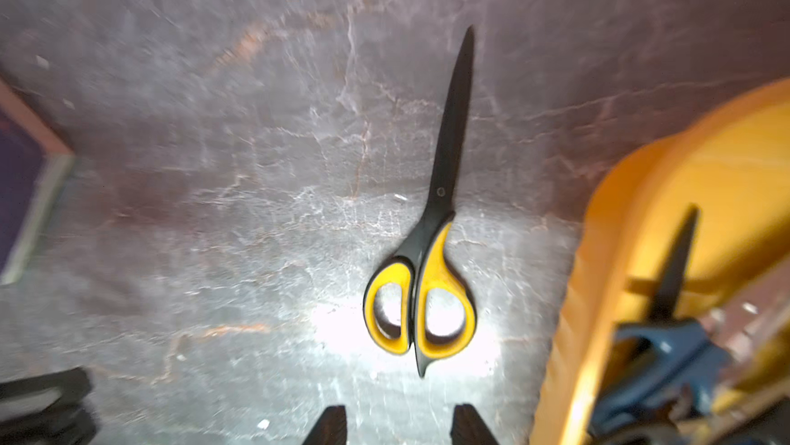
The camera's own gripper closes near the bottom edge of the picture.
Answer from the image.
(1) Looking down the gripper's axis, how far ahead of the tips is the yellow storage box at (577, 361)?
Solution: 0.027 m.
